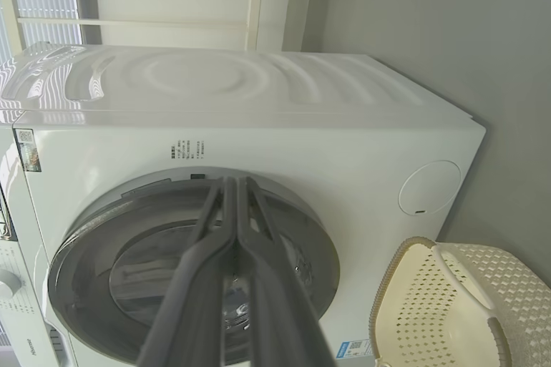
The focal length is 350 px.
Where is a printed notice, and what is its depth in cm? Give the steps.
Pixel: (187, 149)
Edge pixels: (169, 149), (205, 149)
Apparent size = 205 - 169 = 36 px
Actual size: about 4.8 cm
Distance from the camera = focal length * actual size / apparent size = 350 * 4.8 / 36 = 46.7 cm
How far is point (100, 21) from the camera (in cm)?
131.3
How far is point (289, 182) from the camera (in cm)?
53.2
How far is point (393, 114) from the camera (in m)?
0.56
